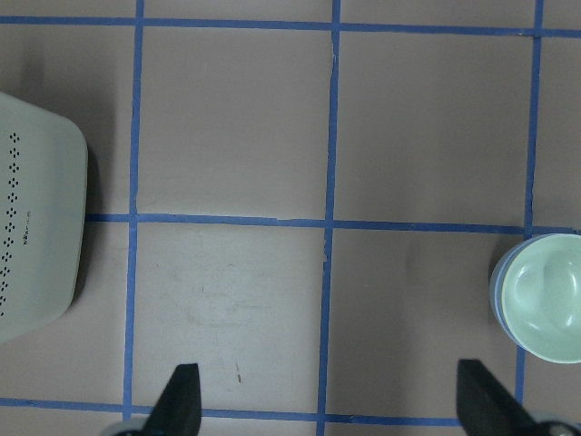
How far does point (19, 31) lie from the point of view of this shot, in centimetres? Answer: 51.8
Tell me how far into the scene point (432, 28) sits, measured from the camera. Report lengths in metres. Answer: 0.509
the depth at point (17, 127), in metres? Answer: 0.389
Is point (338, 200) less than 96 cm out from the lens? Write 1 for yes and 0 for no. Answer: 1
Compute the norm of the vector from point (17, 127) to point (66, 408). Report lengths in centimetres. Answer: 35.1
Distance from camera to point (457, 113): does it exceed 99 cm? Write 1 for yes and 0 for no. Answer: 0
